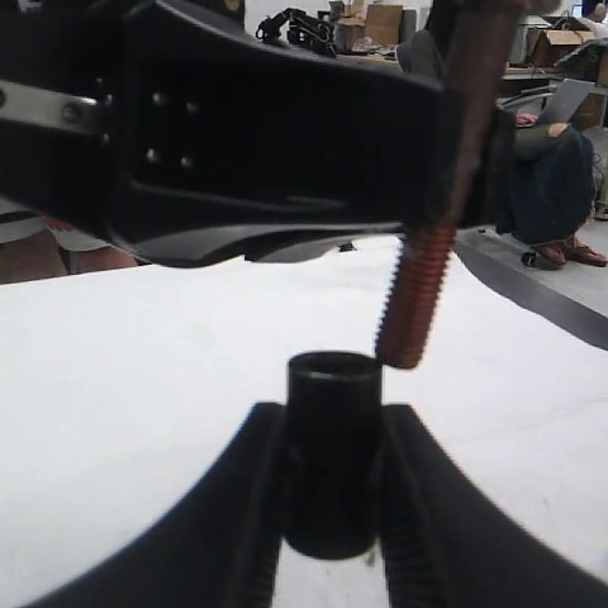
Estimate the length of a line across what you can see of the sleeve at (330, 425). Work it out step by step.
Real span ≈ 3.5 cm
Edges: (325, 559), (333, 351)
Apparent span = √((333 − 325)² + (559 − 351)²) = 208 px
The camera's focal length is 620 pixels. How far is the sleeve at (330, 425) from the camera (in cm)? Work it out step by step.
Depth = focal length × real span ÷ apparent span = 620 × 3.5 ÷ 208 = 10.4 cm
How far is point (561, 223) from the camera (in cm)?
263.3
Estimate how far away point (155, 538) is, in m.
0.07
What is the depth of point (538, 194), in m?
2.58
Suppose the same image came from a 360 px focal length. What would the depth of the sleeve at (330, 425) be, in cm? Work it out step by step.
Depth = focal length × real span ÷ apparent span = 360 × 3.5 ÷ 208 = 6.1 cm
